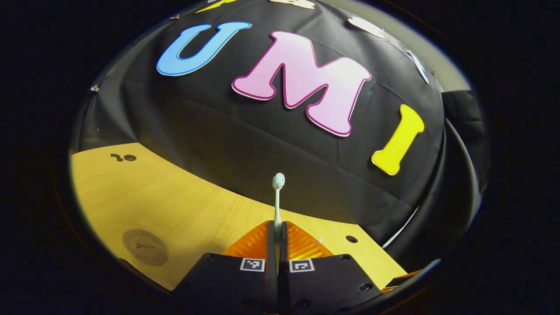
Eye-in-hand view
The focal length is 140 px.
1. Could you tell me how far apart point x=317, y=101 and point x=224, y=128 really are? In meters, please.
0.270 metres
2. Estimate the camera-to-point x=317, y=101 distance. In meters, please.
0.341 metres
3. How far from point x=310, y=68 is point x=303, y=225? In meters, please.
0.540 metres
